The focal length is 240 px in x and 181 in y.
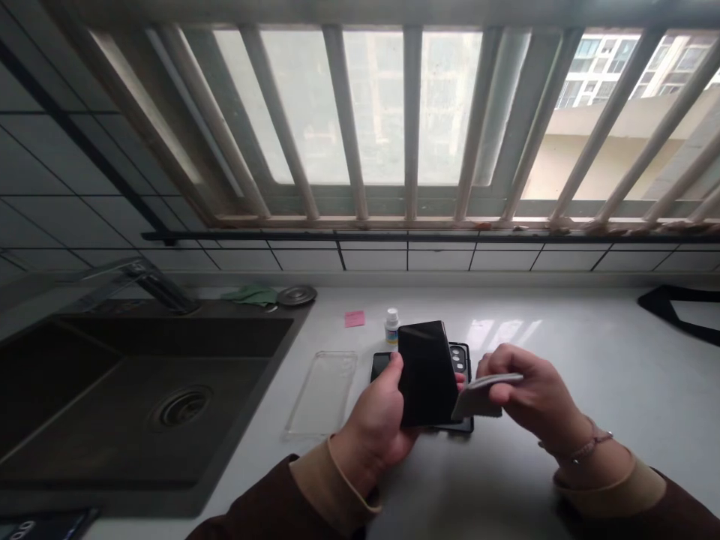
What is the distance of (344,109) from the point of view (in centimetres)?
38.1

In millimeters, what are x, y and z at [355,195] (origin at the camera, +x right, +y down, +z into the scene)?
(-7, -187, 470)

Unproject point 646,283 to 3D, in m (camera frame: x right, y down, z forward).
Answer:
(0.690, 0.043, 0.457)

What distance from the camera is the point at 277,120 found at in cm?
40.7

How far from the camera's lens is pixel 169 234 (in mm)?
589

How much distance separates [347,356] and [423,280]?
0.879 ft

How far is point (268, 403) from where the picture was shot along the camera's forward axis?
381 mm

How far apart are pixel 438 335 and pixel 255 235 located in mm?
454

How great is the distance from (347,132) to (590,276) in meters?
0.648

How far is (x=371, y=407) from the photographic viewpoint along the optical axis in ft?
0.848

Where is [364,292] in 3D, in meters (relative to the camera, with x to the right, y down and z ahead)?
(0.014, 0.074, 0.602)

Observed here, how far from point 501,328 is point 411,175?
17.27 inches

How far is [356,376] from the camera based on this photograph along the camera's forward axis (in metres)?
0.398

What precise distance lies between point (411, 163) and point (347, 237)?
0.740 feet

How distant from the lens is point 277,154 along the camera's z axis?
5909 mm

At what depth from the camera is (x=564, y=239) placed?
0.437 meters

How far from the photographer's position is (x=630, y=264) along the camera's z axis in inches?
18.24

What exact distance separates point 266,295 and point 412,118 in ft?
1.759
